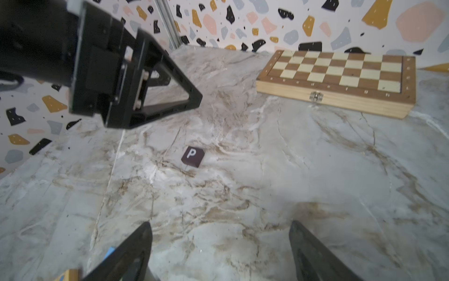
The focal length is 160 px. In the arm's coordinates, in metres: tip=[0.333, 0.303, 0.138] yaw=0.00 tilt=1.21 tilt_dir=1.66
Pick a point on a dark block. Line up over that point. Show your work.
Dark block: at (194, 154)
Spot straight below the gripper: (245, 259)
Offset right in the picture ≈ -0.075 m
Offset up in the picture ≈ 0.143 m
Picture right, in the arm's axes = (cos(yaw), sin(yaw)) = (cos(0.00), sin(0.00)) = (1.000, 0.000)
Picture up, in the arm's axes = (-sin(yaw), cos(yaw)) = (0.000, 1.000)
Move = offset right · picture right + offset up · picture up = -0.075 · (1.000, 0.000) + 0.143 · (0.000, 1.000) = (-0.075, 0.143) m
Target = tip + move = (0.333, 0.303) + (-0.075, 0.143) = (0.258, 0.446) m
Length of the move = √((-0.075)² + 0.143²) = 0.161 m
Lined up already (within 0.02 m)? 0.161 ≥ 0.02, so no
